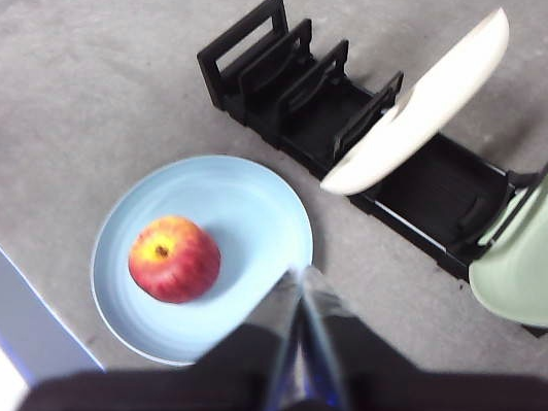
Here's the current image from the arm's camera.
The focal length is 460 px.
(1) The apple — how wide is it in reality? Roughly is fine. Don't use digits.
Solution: Seventy-two millimetres
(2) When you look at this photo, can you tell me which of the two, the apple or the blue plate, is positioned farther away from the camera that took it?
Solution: The blue plate
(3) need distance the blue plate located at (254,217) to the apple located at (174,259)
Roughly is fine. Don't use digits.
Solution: One hundred four millimetres
